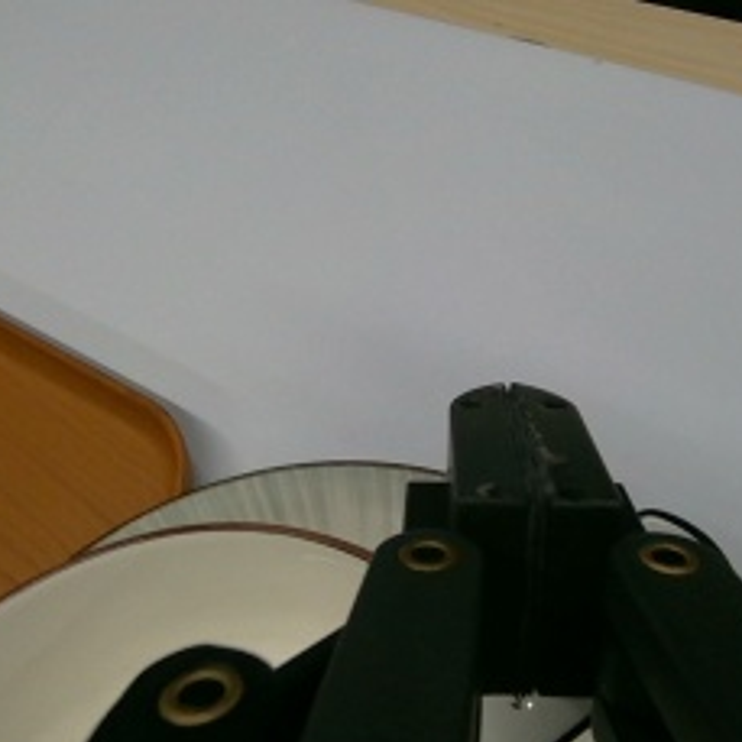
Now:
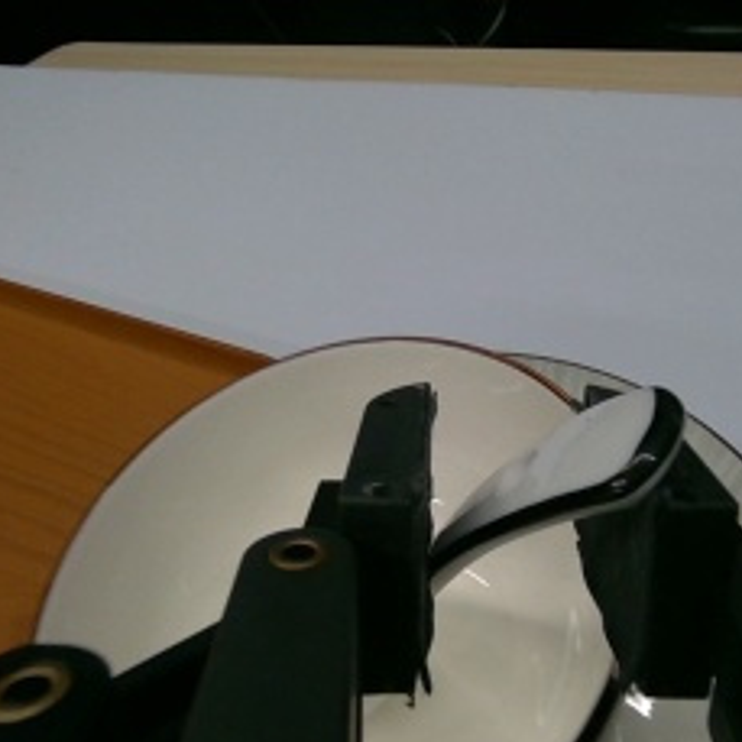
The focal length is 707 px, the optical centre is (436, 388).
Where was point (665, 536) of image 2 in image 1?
on the gripper
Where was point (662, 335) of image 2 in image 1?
[644, 433]
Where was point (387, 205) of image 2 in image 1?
[332, 186]
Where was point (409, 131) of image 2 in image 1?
[371, 82]
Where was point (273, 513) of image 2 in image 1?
hidden
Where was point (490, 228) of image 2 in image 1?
[454, 242]
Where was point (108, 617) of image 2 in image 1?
out of view
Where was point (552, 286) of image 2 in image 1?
[520, 340]
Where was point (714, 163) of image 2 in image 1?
[729, 193]
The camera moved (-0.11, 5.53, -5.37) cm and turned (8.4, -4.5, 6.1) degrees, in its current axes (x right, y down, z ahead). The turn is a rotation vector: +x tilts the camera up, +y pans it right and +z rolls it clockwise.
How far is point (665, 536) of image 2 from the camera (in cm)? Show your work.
Match in image 1: it moves with the camera, so can't triangulate
Depth by eye ≈ 7.5 cm
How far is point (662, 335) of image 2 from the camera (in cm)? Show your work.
Match in image 1: (644, 433)
Lens distortion: small
Without the rotation = (644, 433) rotated by (-8.4, 4.5, -6.1) degrees = (720, 515)
Shift in y = 515 - 335 = 180 px
Pixels from centre = 515 - 388 = 127 px
Depth = (focal length * move down - pixels from centre * move ahead) / shift = (707 * 5.53 - 127 * (-5.37)) / 180 = (3909.71 - (-681.99)) / 180 = 4591.7 / 180 = 25.5 cm
